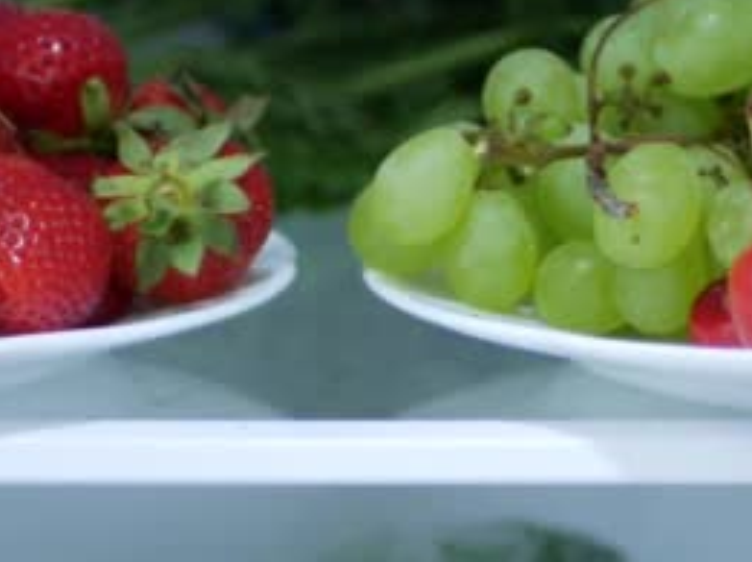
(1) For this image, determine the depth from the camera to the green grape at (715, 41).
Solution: ~23 in
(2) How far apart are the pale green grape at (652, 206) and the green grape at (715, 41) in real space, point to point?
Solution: ~2 in
